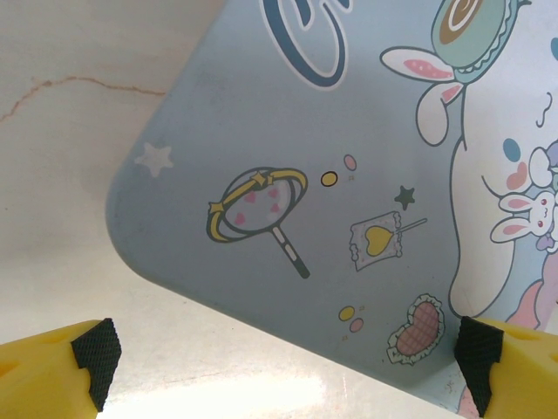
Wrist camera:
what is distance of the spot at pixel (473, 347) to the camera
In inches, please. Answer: 3.4
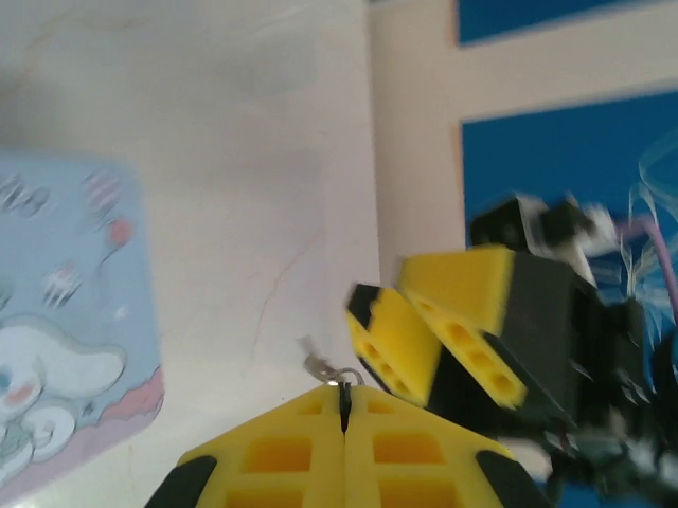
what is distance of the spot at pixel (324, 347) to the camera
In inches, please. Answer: 19.6
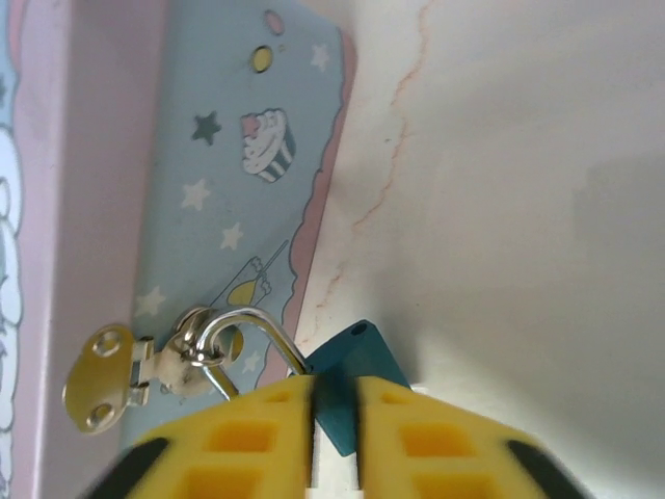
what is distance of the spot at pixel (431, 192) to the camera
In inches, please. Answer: 4.1
